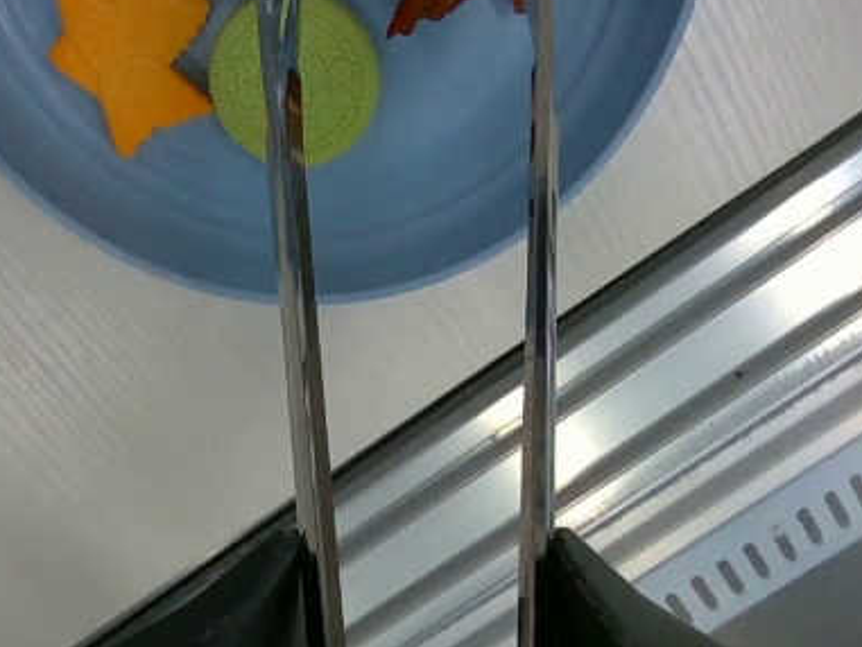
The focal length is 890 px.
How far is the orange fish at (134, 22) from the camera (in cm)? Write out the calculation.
True size ≈ 3.3 cm
Edges: (63, 24), (204, 21)
Apparent size = √((204 - 63)² + (24 - 21)²) = 141 px
Distance = focal length · true size / apparent size = 890 · 3.3 / 141 = 20.8 cm
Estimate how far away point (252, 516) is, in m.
0.296
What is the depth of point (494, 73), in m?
0.241
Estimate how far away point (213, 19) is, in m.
0.226
